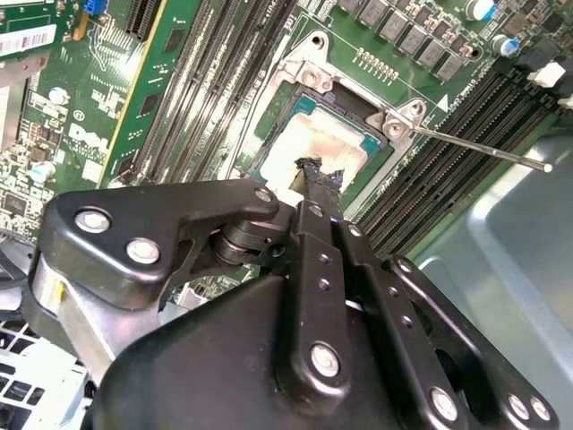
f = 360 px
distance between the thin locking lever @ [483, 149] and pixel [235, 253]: 9.4 cm.
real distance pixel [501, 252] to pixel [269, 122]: 12.8 cm.
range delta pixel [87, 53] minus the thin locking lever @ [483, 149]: 3.2 cm.
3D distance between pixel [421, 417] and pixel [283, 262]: 5.3 cm.
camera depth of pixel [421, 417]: 6.1 cm.
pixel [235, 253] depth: 11.0 cm.
